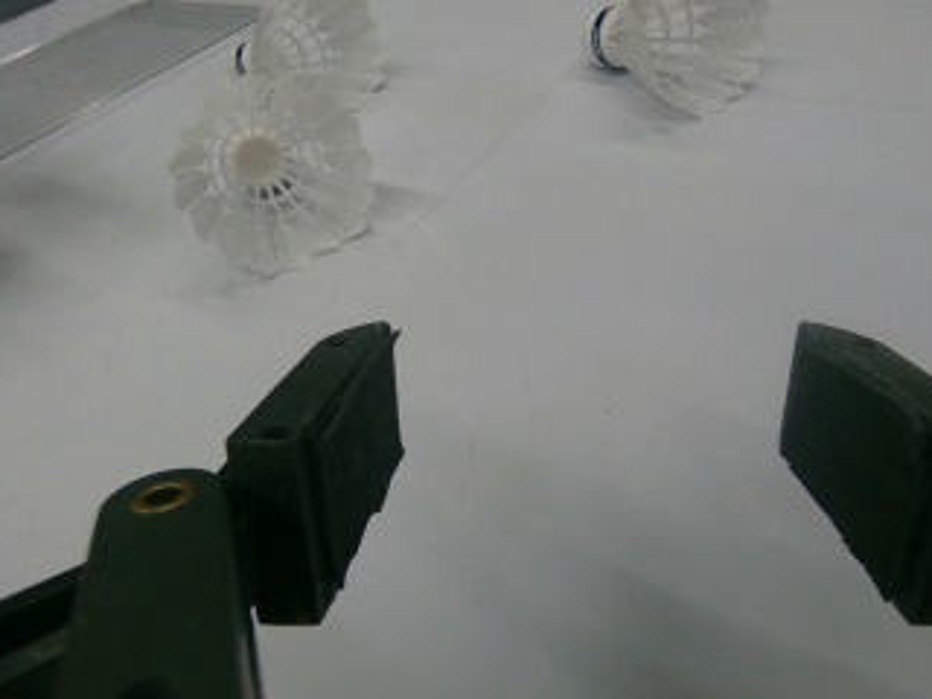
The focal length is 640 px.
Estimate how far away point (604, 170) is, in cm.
23.9
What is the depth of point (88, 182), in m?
0.291
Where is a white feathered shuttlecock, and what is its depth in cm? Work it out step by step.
Location: (680, 42)
Edges: (595, 58), (752, 58)
Apparent size = 752 - 595 = 157 px
Real size: about 6.8 cm
Depth = focal length * real size / apparent size = 640 * 6.8 / 157 = 27.7 cm
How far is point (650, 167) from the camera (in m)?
0.236
